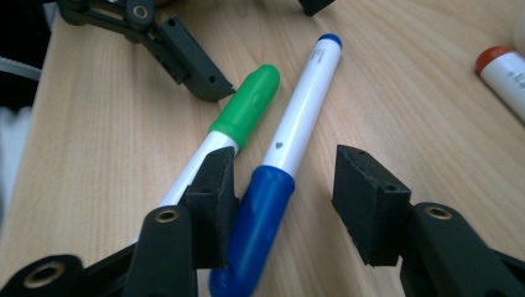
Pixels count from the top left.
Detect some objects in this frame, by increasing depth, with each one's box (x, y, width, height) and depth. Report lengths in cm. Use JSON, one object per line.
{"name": "blue marker", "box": [209, 33, 133, 264], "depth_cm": 9.1}
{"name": "green marker", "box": [160, 64, 120, 143], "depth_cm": 11.6}
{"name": "red marker", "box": [475, 47, 50, 74], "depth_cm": 12.6}

